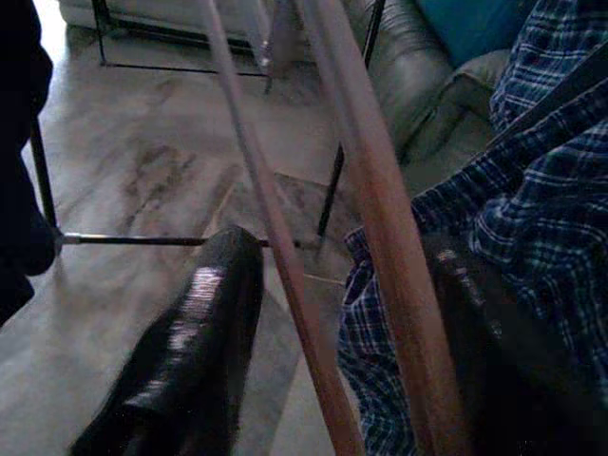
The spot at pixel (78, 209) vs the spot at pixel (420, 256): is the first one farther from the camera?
yes
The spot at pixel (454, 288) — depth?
Roughly 7.2 cm from the viewpoint.
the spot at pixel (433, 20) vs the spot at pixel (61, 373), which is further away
The spot at pixel (433, 20) is further away.
